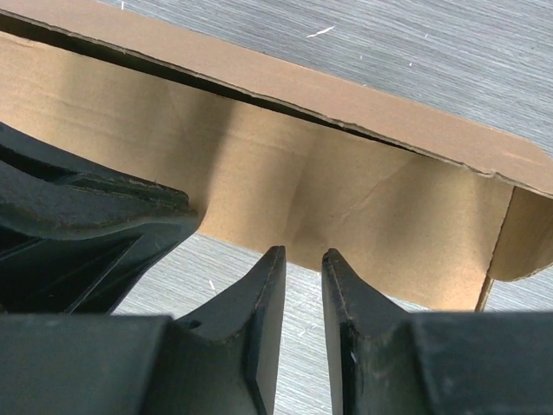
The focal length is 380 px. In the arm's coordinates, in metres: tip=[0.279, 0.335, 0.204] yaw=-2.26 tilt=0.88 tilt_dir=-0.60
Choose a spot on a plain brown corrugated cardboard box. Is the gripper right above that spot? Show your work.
Plain brown corrugated cardboard box: at (317, 163)
Spot straight below the gripper: (303, 254)
Gap right in the picture ≈ 0.006 m
Gap up in the picture ≈ 0.039 m
Picture right, in the arm's axes = (cos(yaw), sin(yaw)) = (cos(-2.26), sin(-2.26)) = (-0.636, -0.772)
Picture up, in the arm's axes = (-sin(yaw), cos(yaw)) = (0.772, -0.636)
Move = gap right · picture right + gap up · picture up = 0.006 · (-0.636, -0.772) + 0.039 · (0.772, -0.636) = (0.026, -0.029) m
Goal = tip + move = (0.279, 0.335) + (0.026, -0.029) = (0.305, 0.306) m
Distance to move = √(0.026² + (-0.029)²) = 0.039 m
Lined up (within 0.02 m)? 0.039 ≥ 0.02, so no
